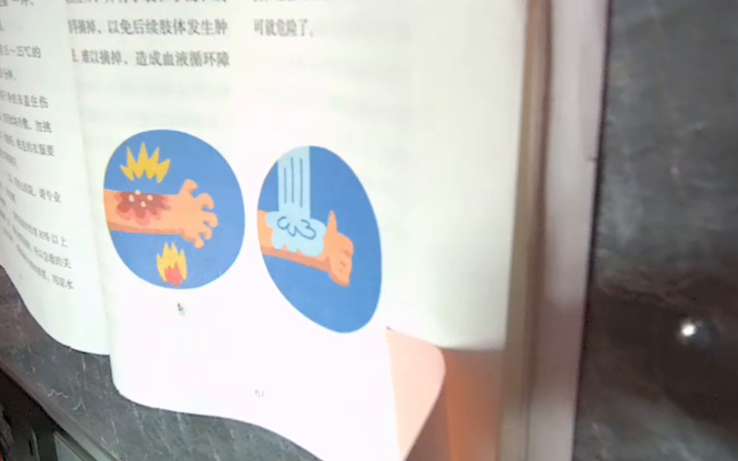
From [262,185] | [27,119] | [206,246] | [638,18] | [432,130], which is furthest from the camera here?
[27,119]

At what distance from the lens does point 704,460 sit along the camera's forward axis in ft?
0.362

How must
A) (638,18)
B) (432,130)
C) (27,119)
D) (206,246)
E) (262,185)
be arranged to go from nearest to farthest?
1. (638,18)
2. (432,130)
3. (262,185)
4. (206,246)
5. (27,119)

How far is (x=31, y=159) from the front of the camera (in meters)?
0.234

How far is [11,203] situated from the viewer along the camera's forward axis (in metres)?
0.257

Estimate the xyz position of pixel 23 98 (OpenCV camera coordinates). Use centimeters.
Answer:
(-13.4, -4.8, 23.0)

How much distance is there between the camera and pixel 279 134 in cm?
15.6

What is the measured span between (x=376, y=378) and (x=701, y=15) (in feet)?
0.341

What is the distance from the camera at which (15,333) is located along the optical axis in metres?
0.365

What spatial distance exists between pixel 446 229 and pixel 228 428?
13.1 centimetres

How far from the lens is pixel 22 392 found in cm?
37.7

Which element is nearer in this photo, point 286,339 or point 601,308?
point 601,308

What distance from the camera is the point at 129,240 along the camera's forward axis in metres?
0.210

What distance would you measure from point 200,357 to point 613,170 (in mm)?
151

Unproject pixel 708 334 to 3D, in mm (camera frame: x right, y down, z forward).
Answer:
(59, 17, 105)

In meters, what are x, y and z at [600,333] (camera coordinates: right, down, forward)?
(0.045, 0.019, 0.118)

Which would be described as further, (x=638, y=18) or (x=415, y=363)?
(x=415, y=363)

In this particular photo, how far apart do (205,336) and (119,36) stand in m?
0.095

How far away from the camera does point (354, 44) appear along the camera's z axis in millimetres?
134

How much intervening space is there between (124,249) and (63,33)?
73mm

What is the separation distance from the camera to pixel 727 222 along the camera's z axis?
0.099 metres

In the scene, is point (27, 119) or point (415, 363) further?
point (27, 119)
